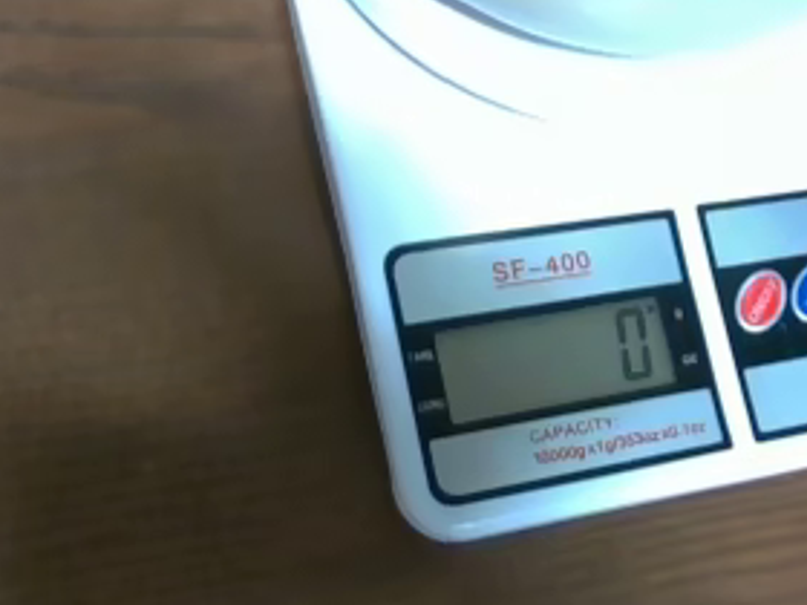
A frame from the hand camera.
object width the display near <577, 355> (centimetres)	2
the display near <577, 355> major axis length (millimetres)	51
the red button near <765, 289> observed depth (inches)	8
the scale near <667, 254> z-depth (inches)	8
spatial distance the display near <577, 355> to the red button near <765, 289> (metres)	0.05
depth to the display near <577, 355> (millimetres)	202
